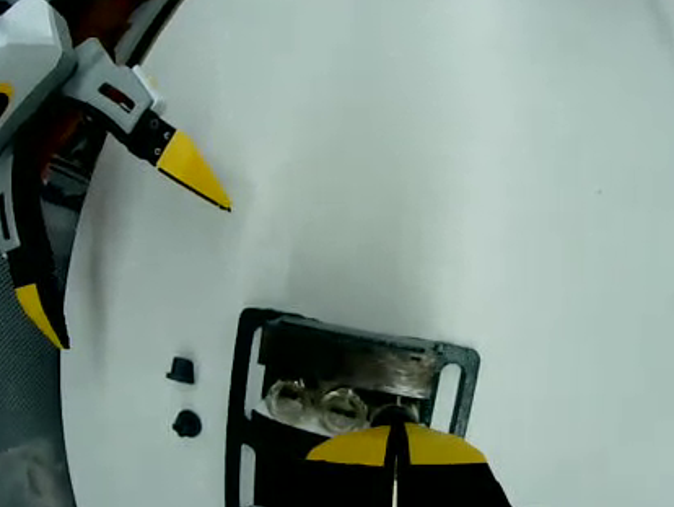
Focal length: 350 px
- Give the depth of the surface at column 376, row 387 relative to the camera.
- 13.7cm
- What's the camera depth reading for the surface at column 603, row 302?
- 16.5cm
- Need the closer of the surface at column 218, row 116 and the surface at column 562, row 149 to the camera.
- The surface at column 562, row 149
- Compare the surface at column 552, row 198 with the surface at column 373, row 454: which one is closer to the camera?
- The surface at column 373, row 454
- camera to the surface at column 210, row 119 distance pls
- 22.4cm
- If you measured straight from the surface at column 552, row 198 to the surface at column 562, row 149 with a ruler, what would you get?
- 3.8cm
